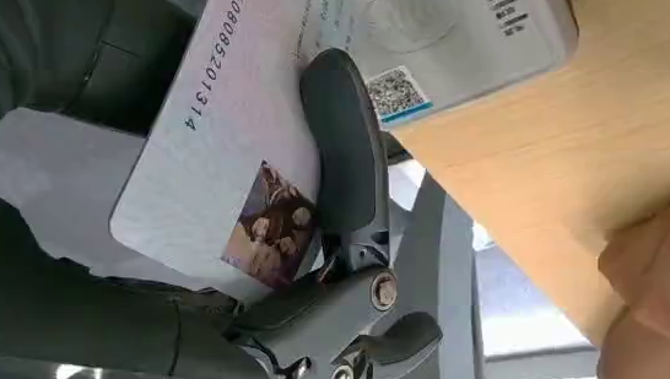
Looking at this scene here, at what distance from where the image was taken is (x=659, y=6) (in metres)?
0.204

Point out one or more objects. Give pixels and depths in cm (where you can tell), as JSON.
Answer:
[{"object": "white card", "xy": [234, 114]}, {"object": "white sensor", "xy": [443, 4], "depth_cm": 17.0}]

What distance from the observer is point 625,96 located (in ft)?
0.811

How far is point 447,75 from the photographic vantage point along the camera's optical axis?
197mm

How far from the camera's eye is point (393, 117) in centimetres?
21.8

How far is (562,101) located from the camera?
252 millimetres

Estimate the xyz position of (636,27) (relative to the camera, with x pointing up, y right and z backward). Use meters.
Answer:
(0.066, 0.124, -0.213)

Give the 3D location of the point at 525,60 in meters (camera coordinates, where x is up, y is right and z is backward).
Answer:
(0.046, 0.068, -0.187)

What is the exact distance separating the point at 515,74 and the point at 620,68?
0.073 metres

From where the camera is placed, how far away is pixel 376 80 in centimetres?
20.1

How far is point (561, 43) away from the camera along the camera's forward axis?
181mm

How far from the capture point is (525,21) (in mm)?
173
